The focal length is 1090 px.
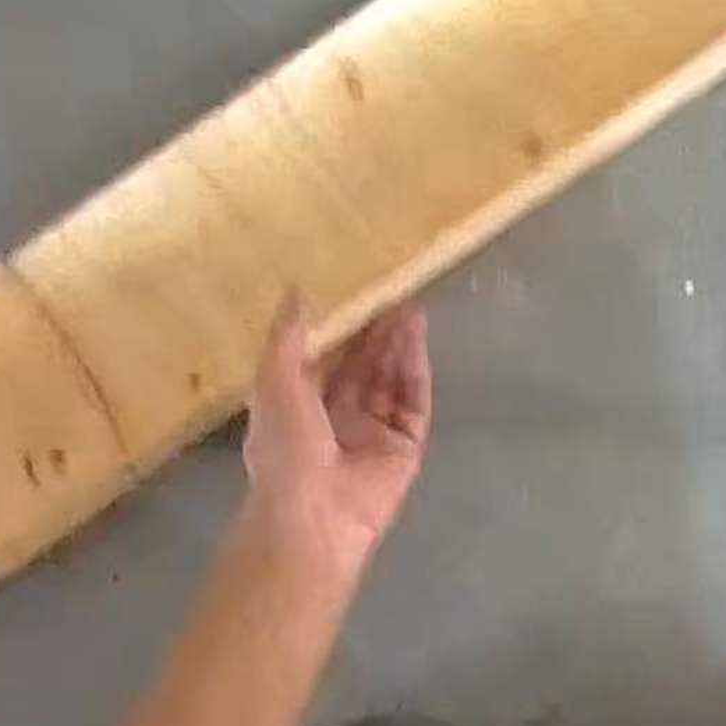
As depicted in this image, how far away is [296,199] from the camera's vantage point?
0.604m

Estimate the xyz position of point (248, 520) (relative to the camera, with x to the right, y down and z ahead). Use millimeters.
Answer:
(-49, 70, 488)

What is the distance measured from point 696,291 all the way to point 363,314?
0.185 m

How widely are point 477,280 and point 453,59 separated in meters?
0.119

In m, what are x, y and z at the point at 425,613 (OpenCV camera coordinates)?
(0.035, 0.135, 0.578)

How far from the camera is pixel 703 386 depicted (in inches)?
22.97

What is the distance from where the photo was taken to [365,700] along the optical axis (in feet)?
1.848

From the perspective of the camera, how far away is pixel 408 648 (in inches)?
22.57

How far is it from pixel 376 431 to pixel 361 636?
11.3 cm

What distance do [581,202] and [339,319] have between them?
0.496 ft

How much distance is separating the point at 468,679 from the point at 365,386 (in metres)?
0.167

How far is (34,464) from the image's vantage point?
1.953 feet

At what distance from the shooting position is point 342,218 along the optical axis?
605 mm

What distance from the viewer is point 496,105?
59.7cm

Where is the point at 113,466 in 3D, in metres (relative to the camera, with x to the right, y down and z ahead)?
(-0.125, 0.054, 0.572)

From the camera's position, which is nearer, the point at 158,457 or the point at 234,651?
the point at 234,651

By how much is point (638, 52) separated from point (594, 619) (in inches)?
12.14

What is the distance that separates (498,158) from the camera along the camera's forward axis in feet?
1.960

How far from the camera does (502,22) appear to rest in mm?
596

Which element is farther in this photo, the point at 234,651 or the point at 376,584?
the point at 376,584
